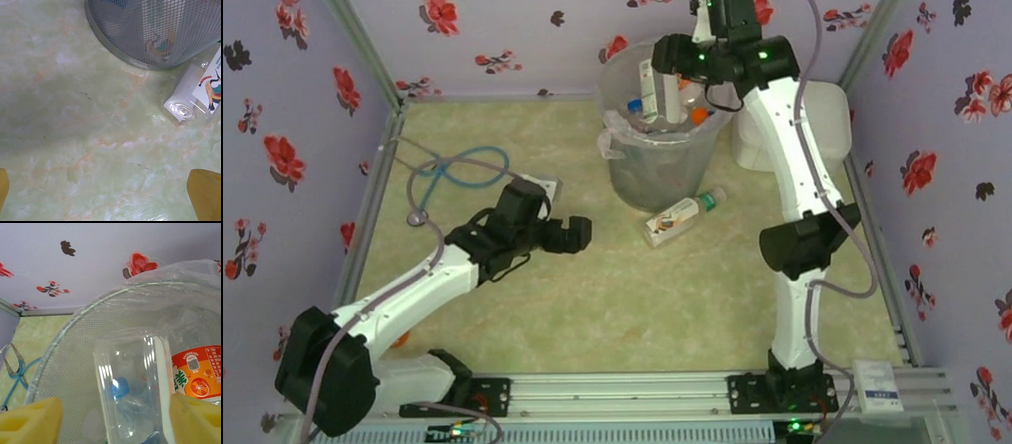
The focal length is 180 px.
Distance between end-effector fingertips and the bird-label bottle at (206, 87) (m)? Just the number.
0.213

